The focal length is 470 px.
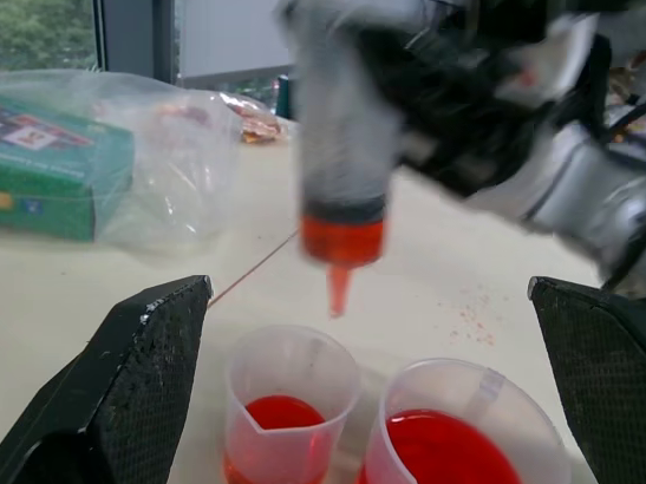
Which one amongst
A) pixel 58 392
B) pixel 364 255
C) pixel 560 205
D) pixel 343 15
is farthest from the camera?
pixel 560 205

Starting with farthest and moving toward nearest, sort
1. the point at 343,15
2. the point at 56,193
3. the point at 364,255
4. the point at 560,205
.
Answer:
1. the point at 56,193
2. the point at 560,205
3. the point at 364,255
4. the point at 343,15

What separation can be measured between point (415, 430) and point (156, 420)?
224 mm

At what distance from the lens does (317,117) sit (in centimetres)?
16.7

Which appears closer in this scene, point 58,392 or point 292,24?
point 58,392

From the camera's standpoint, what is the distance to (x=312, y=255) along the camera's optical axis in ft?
0.641

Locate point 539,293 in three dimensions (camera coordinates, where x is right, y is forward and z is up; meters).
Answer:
(0.045, 0.096, -0.011)

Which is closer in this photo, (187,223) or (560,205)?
(560,205)

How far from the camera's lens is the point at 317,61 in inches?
6.21

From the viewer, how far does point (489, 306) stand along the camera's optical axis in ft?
1.567

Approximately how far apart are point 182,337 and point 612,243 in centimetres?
23.3

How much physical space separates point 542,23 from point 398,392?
184 millimetres

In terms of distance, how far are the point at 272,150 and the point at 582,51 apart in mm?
555

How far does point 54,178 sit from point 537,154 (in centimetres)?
38.3

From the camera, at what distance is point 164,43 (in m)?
1.014

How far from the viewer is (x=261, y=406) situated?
0.924 ft

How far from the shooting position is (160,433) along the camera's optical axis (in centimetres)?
7.3

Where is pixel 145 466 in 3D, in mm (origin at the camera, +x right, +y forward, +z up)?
(-26, 68, -33)

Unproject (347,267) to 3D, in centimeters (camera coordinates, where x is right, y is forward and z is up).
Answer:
(1.0, 19.3, -1.0)

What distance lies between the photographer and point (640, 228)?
23.1cm

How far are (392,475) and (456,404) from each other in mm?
82

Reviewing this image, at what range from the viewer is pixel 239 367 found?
26.9 cm

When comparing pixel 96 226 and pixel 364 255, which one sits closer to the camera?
pixel 364 255
